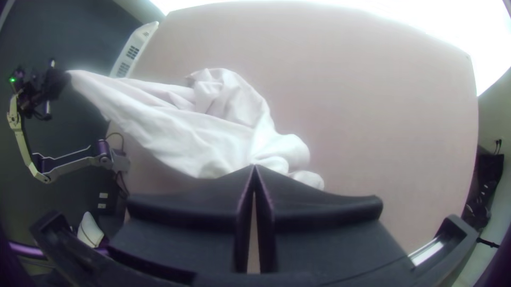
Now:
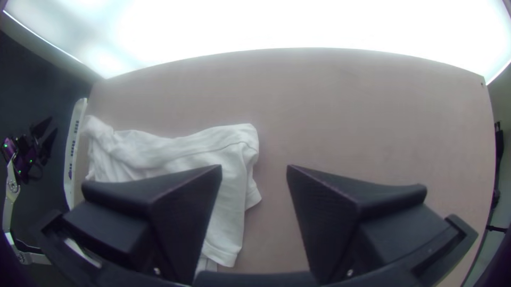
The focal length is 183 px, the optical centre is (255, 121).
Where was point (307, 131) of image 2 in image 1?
[361, 41]
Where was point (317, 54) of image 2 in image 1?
[367, 12]
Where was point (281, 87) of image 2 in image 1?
[348, 21]
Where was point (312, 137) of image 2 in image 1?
[363, 44]
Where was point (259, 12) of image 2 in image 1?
out of view
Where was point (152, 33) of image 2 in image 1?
out of view
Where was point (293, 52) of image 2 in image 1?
[355, 9]
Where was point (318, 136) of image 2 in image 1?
[366, 44]
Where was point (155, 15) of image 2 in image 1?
out of view
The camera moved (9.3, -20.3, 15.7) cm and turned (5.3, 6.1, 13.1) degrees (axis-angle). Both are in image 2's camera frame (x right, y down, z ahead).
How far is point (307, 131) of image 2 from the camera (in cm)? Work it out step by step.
Same point in image 1: (361, 41)
Lens distortion: too large to triangulate
Depth by eye: about 21.0 cm
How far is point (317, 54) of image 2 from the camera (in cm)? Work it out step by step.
Same point in image 1: (367, 12)
Lens distortion: too large to triangulate
Depth by eye: about 23.0 cm
